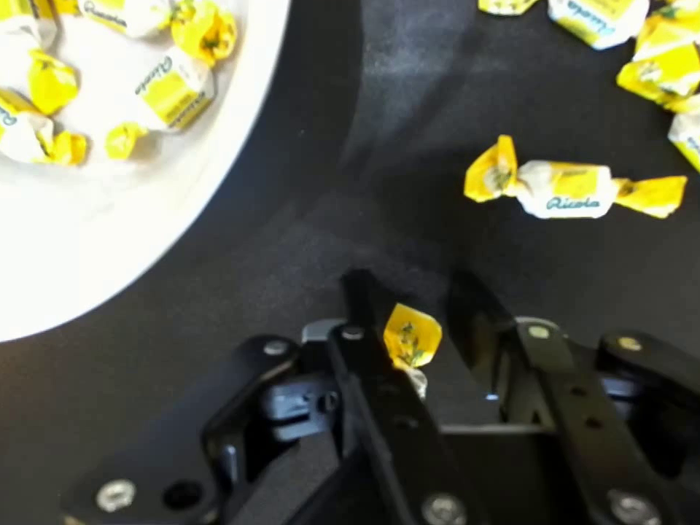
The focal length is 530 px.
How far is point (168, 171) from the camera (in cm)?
16.2
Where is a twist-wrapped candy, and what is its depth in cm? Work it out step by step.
Location: (3, 119)
Opposite edges: (5, 154), (35, 109)
Size in pixels = sqrt((35 - 5)^2 + (154 - 109)^2) = 54 px
Physical size ≈ 1.7 cm
Distance from the camera = focal length * physical size / size in pixels = 530 * 1.7 / 54 = 16.7 cm
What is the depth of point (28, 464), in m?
0.217
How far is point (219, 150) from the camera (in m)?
0.096
